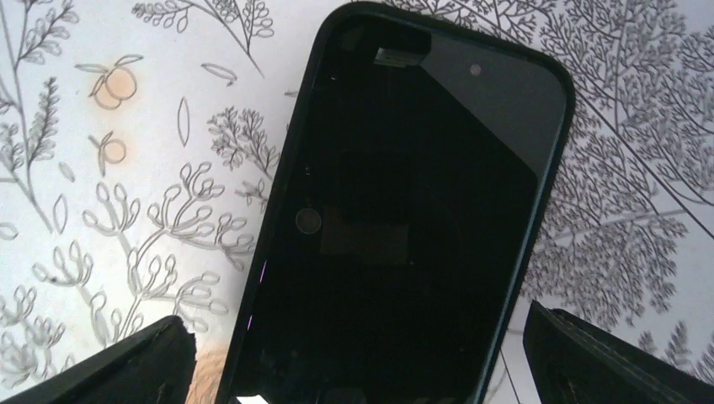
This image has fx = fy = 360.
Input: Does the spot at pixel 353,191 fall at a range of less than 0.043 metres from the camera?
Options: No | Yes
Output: No
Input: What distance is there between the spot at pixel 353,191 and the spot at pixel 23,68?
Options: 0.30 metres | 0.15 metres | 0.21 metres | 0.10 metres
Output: 0.10 metres
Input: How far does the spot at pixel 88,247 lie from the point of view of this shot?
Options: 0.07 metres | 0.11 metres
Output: 0.11 metres
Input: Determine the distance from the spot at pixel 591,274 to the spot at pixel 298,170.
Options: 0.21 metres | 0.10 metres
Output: 0.10 metres
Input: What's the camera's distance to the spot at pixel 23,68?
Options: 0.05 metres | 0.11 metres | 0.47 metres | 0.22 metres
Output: 0.11 metres
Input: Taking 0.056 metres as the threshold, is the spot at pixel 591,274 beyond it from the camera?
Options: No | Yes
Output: Yes
